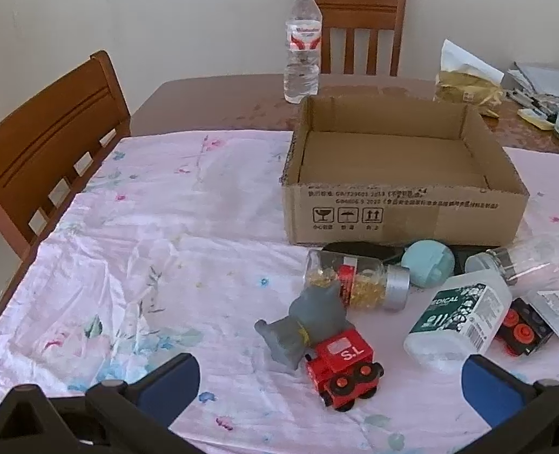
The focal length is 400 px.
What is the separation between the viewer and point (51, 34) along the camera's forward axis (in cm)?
138.5

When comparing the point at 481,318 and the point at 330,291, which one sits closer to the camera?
the point at 481,318

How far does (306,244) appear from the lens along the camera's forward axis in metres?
0.418

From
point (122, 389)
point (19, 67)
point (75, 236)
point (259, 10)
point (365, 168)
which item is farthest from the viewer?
point (19, 67)

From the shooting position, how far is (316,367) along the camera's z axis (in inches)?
11.33

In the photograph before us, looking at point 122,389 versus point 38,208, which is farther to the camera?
point 38,208

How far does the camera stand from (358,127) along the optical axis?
1.903 feet

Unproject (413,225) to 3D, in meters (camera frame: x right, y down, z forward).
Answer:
(0.133, -0.002, 0.386)

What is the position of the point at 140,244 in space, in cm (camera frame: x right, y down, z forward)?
(-15.7, 1.7, 43.4)

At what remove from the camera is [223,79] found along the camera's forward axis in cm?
84.0

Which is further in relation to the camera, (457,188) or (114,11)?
(114,11)

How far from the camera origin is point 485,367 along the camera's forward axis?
0.363 ft

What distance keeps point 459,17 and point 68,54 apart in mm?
1571

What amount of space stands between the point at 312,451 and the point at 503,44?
5.181ft

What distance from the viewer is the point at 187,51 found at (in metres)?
1.445

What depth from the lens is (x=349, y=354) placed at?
0.286 metres

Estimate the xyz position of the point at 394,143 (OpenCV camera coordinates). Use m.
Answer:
(0.163, -0.122, 0.557)

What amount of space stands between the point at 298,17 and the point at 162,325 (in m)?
0.529

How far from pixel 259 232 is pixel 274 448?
237 mm

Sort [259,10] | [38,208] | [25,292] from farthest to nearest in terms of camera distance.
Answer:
[259,10]
[38,208]
[25,292]

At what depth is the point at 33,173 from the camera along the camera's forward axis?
0.552 metres

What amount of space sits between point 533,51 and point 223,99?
1.294 metres

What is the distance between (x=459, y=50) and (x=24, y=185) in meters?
0.755
